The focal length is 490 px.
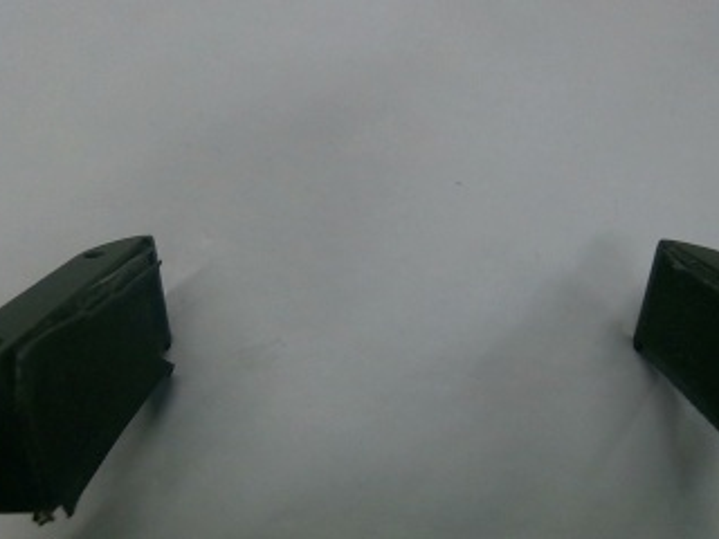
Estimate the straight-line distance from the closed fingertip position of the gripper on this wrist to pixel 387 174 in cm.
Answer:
2.5

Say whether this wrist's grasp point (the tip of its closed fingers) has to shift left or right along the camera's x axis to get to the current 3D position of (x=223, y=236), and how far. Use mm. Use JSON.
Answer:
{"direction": "left", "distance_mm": 42}

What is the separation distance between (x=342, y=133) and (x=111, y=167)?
0.178 feet

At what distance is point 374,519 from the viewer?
87 millimetres

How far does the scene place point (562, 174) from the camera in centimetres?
11.3

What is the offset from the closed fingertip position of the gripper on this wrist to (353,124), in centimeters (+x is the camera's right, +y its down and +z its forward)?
(-1.4, -3.7, 0.7)

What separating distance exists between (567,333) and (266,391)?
62 mm

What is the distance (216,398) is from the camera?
0.09 m

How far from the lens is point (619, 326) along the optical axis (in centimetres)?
9.9

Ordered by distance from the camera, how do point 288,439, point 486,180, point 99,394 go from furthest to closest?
point 486,180 → point 288,439 → point 99,394

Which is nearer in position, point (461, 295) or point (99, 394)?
point (99, 394)

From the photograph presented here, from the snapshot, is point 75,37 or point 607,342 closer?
point 607,342

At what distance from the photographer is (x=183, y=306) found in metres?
0.10

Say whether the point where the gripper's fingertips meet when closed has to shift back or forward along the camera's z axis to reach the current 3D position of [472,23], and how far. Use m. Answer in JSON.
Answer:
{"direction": "forward", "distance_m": 0.020}

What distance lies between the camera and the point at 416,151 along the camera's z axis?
0.12 m

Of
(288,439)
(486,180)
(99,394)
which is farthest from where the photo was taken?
(486,180)

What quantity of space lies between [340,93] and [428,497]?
0.09 metres

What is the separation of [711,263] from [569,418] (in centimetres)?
4.0

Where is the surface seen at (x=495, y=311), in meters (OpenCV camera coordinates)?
(0.028, 0.009, 0.100)

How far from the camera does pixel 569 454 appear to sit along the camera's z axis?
0.296 feet

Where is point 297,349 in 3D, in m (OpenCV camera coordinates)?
(-0.012, 0.016, 0.098)

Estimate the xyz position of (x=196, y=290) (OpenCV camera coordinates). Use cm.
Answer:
(-3.4, 0.4, 10.2)

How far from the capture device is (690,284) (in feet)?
0.22

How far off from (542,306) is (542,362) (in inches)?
0.47

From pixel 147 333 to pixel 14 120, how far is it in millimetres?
78

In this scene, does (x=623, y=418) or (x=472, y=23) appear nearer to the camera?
(x=623, y=418)

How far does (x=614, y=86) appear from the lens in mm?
123
